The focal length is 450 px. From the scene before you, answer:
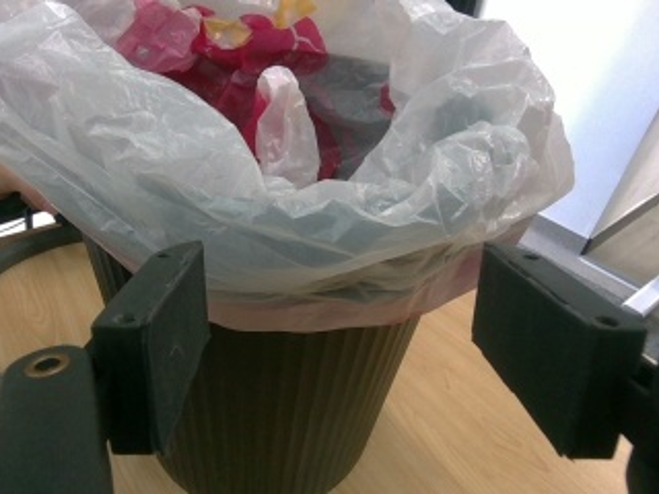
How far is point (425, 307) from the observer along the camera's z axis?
0.22 m

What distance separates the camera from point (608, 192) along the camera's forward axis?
165.5 centimetres

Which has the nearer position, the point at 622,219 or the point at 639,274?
the point at 639,274

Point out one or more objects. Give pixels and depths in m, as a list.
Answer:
- white bag (176, 175): 0.134 m

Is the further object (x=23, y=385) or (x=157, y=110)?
(x=157, y=110)

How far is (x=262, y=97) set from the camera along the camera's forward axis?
0.27m

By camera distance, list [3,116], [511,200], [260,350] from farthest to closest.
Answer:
[260,350]
[511,200]
[3,116]

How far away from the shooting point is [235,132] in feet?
0.47

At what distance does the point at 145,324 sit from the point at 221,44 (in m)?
0.28

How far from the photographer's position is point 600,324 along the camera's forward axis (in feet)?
0.23

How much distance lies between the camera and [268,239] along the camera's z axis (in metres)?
0.14

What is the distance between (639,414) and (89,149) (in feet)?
0.50

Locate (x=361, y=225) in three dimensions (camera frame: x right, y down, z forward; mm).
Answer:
(9, -6, 133)

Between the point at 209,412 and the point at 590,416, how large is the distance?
0.696 feet

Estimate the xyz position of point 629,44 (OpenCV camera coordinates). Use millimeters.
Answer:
(937, -637, 1456)

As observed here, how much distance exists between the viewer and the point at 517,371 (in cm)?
9.0

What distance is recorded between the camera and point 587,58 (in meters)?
1.54

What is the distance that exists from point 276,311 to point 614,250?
2012 mm
